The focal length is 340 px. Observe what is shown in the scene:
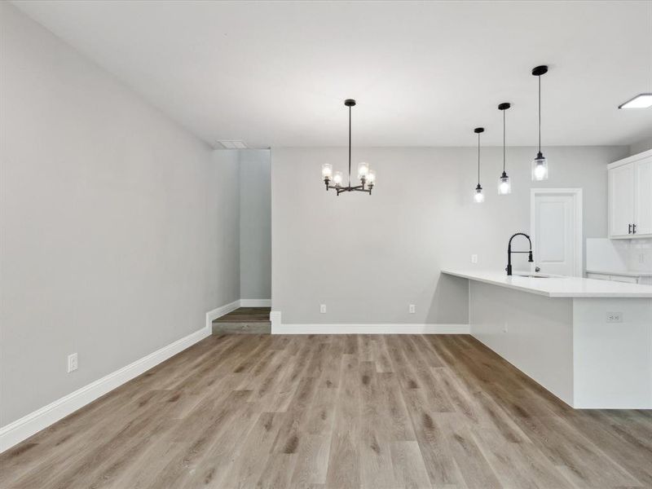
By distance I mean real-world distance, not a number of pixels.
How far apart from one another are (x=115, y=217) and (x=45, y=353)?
1.21 metres

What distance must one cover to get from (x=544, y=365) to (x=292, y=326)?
3111mm

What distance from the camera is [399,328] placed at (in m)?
4.91

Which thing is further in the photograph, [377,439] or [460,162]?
[460,162]

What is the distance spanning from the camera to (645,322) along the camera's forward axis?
252 cm

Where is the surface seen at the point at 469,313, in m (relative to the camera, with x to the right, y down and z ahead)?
(2.08, 1.00, 4.90)

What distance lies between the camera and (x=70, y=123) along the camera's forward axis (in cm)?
252

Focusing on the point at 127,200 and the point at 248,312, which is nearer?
the point at 127,200

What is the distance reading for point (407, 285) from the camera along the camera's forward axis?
4938mm

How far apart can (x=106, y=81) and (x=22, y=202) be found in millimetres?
1353

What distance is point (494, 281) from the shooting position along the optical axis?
328 centimetres

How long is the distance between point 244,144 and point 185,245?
1698 mm

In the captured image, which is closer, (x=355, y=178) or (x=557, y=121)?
(x=557, y=121)

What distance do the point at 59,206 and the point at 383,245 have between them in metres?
3.75

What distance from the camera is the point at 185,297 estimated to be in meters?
4.24

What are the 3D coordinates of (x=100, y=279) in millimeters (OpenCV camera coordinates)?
(-1880, 289, 2826)

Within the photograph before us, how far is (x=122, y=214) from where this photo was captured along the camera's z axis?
311cm

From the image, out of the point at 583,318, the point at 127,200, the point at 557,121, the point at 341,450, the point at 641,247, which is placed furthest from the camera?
the point at 641,247

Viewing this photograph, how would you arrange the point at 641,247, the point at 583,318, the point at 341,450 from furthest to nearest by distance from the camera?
the point at 641,247 > the point at 583,318 > the point at 341,450

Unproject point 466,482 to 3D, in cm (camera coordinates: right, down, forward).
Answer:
(72, 122, 173)

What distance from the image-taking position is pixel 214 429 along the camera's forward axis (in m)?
2.27

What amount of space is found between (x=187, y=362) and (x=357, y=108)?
330 centimetres

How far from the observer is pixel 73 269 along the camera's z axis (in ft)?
8.37
